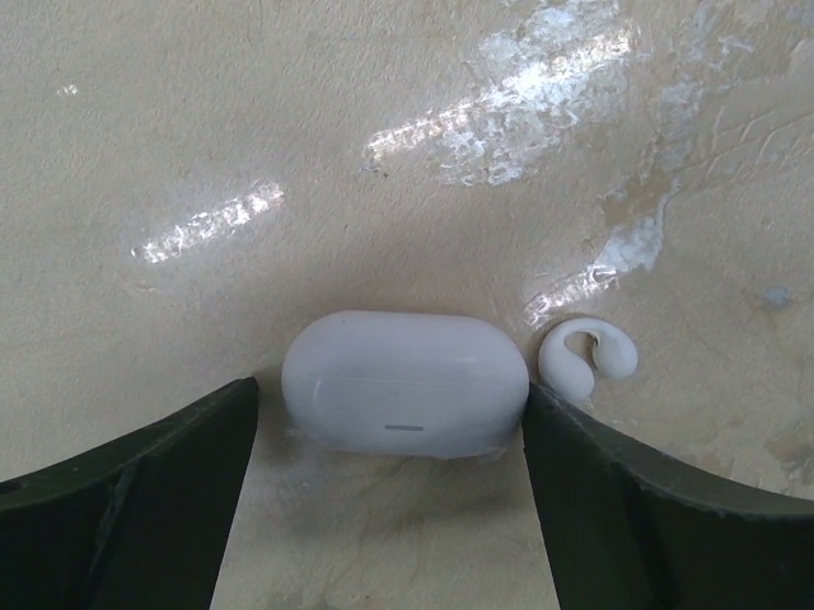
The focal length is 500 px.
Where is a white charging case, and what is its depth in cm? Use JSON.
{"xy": [405, 384], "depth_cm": 12.7}
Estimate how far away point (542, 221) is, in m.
0.143
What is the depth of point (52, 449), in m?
0.154
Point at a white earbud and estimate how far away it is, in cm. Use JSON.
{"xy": [569, 375], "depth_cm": 14.2}
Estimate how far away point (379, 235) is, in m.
0.143
